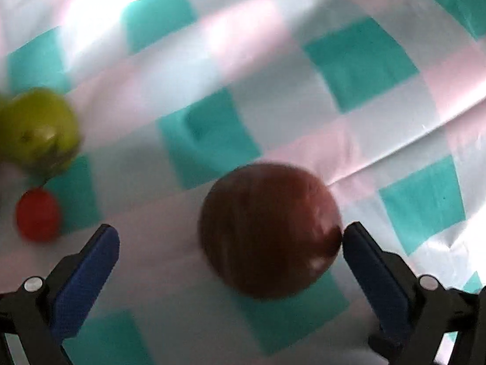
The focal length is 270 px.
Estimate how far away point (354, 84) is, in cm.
13.4
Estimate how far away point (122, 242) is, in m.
0.135
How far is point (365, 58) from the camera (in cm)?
13.3
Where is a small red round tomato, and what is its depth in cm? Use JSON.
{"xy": [37, 214], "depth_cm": 12.3}
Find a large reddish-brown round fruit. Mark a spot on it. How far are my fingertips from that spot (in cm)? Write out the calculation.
Where the fingertips would meet: at (230, 222), depth ≈ 13.1 cm
Large reddish-brown round fruit: at (270, 230), depth ≈ 9.7 cm
Forward = object depth − fingertip depth = 9.7 − 13.1 = -3.4 cm
Right of the fingertips ≈ 1.5 cm
Down from the fingertips ≈ -0.5 cm
Distance = √(forward² + right² + down²) = √((-3.4)² + 1.5² + (-0.5)²) = 3.7 cm
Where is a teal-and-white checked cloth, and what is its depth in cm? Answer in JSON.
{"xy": [364, 68], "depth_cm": 13.2}
